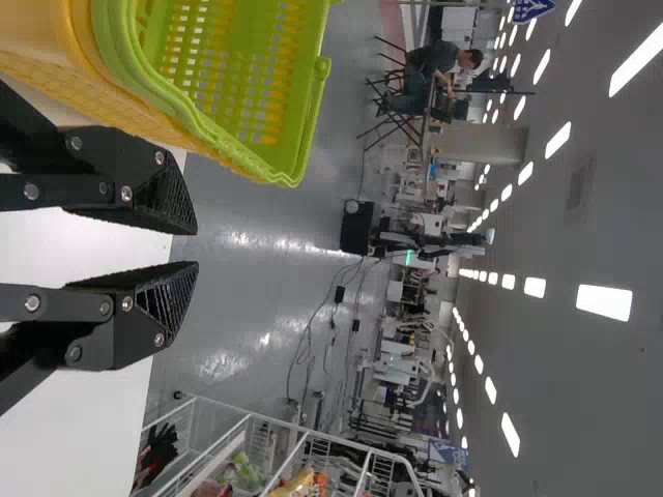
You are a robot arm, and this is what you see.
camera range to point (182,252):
5.9ft
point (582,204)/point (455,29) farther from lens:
Point (455,29)
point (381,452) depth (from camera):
5.4ft
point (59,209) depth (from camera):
1.3ft
